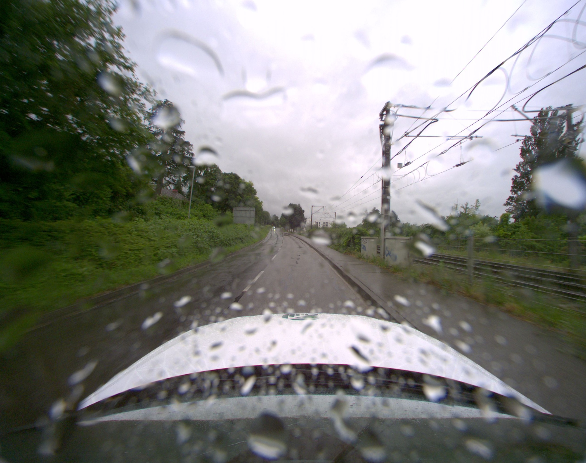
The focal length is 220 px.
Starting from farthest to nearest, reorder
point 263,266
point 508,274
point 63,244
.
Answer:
1. point 263,266
2. point 63,244
3. point 508,274

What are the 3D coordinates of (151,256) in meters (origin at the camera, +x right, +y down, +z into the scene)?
(-5.52, 0.97, 8.31)

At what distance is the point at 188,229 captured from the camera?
12.7m

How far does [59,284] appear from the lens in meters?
5.10

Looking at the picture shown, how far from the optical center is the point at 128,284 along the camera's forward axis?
600 cm

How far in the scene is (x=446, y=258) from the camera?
18.6ft

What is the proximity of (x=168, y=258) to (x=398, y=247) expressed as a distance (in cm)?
892

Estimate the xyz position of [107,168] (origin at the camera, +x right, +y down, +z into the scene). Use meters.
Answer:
(-5.93, -1.89, 6.84)

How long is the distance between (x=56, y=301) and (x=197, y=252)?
23.7 feet

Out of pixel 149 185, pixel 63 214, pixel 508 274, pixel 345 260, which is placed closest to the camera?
pixel 508 274

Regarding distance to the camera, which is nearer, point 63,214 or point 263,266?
point 263,266

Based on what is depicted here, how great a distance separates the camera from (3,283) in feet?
13.7

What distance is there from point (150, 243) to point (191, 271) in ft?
6.94

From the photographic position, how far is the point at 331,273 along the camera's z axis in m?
7.92

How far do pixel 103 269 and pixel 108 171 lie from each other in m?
2.82

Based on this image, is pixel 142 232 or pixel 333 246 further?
pixel 333 246

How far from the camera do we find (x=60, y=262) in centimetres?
560

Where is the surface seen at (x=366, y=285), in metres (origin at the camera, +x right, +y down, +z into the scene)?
(1.79, 1.41, 5.63)

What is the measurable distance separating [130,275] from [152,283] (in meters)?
0.62

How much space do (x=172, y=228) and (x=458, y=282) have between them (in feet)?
42.4

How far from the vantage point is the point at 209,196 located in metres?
43.0

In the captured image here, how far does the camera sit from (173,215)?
80.4ft

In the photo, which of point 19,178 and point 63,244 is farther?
point 63,244
